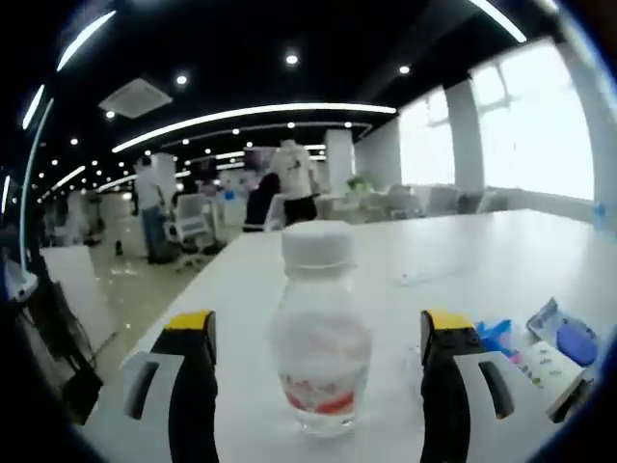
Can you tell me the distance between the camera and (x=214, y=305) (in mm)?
319

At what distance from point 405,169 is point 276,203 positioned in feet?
10.701

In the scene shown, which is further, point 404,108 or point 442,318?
point 404,108

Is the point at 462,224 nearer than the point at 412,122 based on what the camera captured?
Yes

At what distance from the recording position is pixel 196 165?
107.53 inches

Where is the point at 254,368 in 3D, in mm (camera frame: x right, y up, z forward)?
(-71, -163, 185)

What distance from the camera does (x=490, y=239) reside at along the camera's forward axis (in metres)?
0.537

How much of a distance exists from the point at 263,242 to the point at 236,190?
14.413 ft

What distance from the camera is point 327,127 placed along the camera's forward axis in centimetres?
509.3

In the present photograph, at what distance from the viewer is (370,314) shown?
281 millimetres

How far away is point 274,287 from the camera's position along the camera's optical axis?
391 mm

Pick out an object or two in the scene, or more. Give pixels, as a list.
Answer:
- clear white-capped plastic bottle (317, 328)

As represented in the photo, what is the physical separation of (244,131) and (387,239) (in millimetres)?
5506

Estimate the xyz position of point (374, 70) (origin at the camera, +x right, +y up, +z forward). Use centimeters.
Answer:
(98.0, 263.9, 264.2)

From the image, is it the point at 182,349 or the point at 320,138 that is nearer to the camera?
the point at 182,349

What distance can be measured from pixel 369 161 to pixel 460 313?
6.239 metres

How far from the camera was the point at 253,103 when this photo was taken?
333.2 cm

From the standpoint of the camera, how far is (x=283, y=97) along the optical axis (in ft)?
10.996
